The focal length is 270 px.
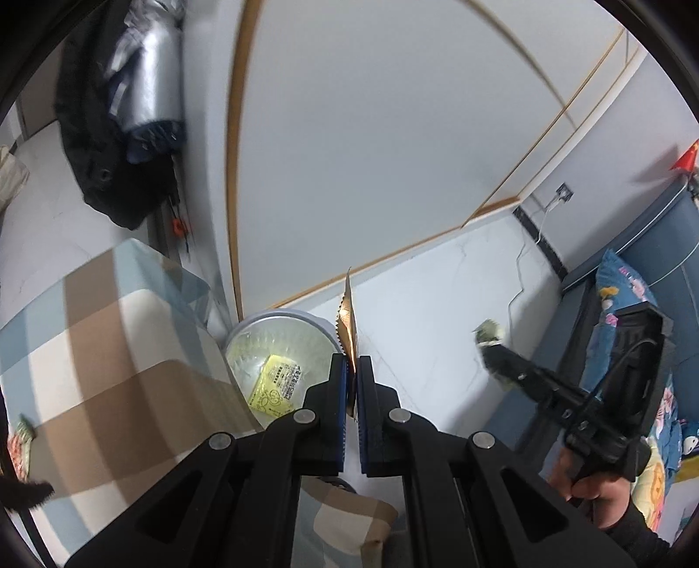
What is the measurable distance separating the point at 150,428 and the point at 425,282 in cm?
80.0

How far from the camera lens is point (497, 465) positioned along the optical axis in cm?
5.3

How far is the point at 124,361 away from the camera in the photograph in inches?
5.47

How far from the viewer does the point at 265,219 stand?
272mm

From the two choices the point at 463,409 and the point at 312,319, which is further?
the point at 463,409

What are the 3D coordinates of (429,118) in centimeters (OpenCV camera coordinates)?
(9.6, -21.2, 25.7)

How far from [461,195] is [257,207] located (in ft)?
1.658

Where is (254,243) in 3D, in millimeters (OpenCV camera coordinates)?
(-109, -63, 296)

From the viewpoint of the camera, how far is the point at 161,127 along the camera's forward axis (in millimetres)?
172

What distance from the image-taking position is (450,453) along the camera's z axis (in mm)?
65

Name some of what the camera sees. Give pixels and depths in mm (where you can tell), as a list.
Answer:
- checked cloth [110, 332]
- white floor [437, 313]: 784 mm
- thin gold-brown wrapper [348, 323]: 110 mm
- round bin [279, 317]: 416 mm

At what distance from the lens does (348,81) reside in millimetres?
165

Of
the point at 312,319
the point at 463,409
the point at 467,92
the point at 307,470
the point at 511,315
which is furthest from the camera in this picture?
the point at 511,315

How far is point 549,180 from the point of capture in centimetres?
103.0

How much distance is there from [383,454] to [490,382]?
0.826m

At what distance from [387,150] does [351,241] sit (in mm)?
196

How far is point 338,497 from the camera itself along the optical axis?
25.4 cm

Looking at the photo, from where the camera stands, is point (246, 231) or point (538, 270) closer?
point (246, 231)
